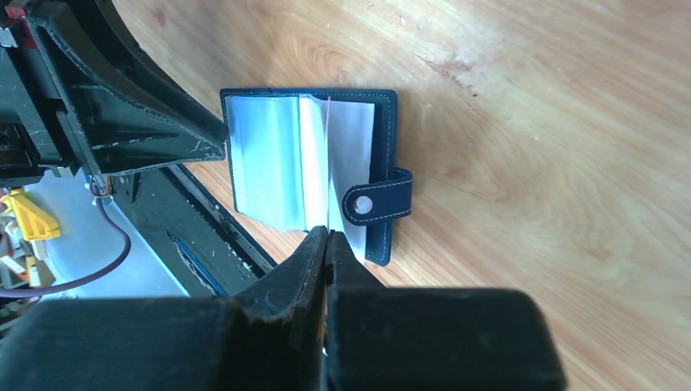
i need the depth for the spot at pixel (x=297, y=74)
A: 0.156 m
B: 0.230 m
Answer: B
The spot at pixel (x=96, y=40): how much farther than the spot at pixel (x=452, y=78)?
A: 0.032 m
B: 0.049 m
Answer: A
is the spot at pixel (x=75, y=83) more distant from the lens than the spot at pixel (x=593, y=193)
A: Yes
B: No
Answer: A
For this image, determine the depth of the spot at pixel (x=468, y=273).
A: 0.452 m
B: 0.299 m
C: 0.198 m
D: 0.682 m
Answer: C
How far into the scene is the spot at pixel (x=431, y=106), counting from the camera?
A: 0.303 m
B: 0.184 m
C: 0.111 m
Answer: B
